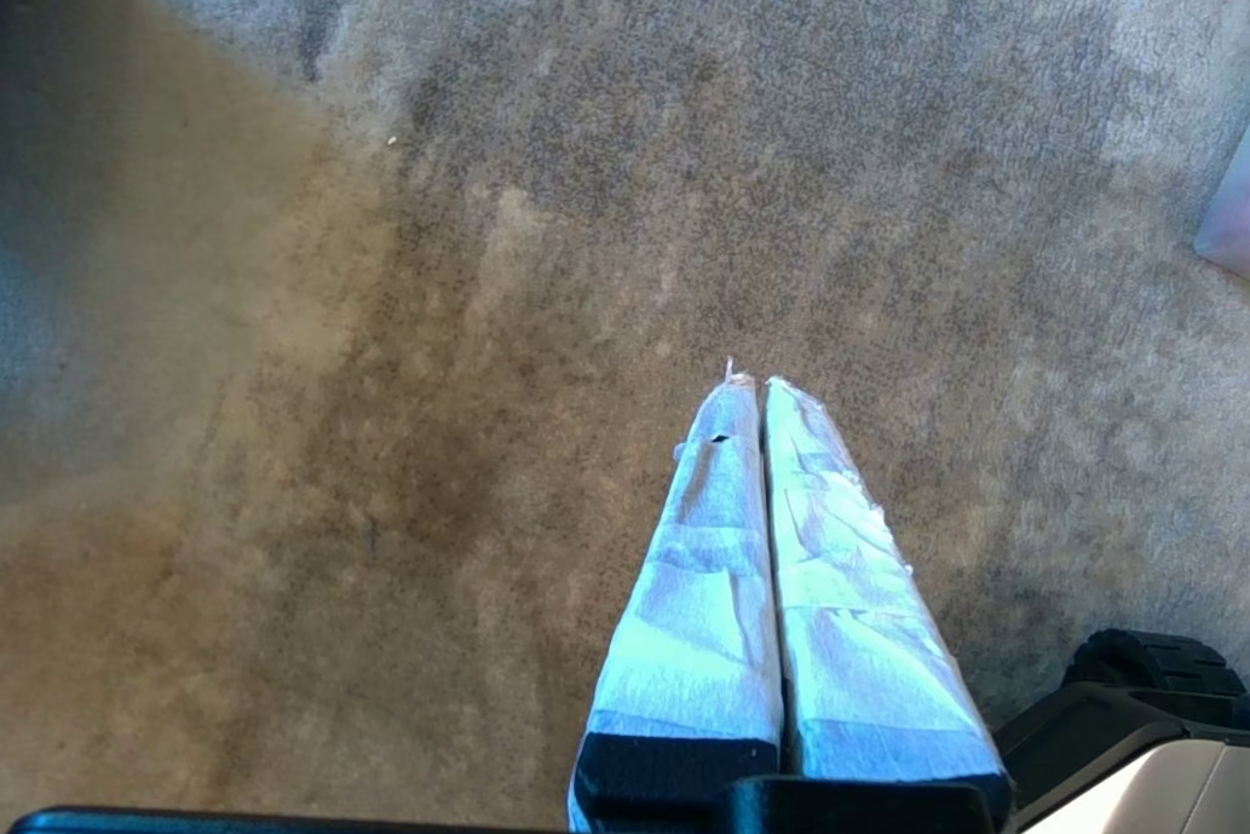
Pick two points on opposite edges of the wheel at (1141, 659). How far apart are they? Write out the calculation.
True size ≈ 10.2 cm
Opposite edges: (1075, 655), (1228, 666)
Apparent size = sqrt((1228 - 1075)^2 + (666 - 655)^2) = 153 px
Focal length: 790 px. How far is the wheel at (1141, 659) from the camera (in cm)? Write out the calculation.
Distance = focal length * true size / apparent size = 790 * 10.2 / 153 = 52.7 cm
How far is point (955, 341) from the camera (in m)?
0.574
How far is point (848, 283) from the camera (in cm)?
57.1
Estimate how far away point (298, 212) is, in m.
0.563
